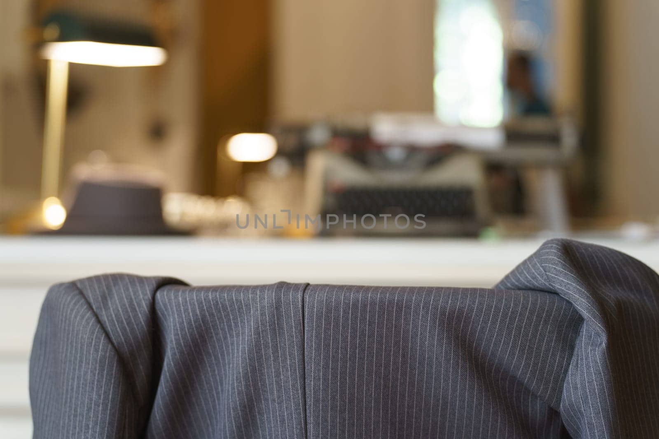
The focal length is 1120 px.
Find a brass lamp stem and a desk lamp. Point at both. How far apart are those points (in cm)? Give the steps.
Brass lamp stem: pixel (54, 126), depth ≈ 226.3 cm
Desk lamp: pixel (81, 50), depth ≈ 244.3 cm
Offset in the image plane ≈ 18.2 cm
Depth offset = 244.3 − 226.3 = 18.0 cm
Straight-line distance = √(offset in the image plane² + depth offset²) = √(18.2² + 18.0²) = 25.6 cm
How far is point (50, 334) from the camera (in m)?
1.21
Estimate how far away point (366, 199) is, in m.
1.74
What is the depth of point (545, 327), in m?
1.16
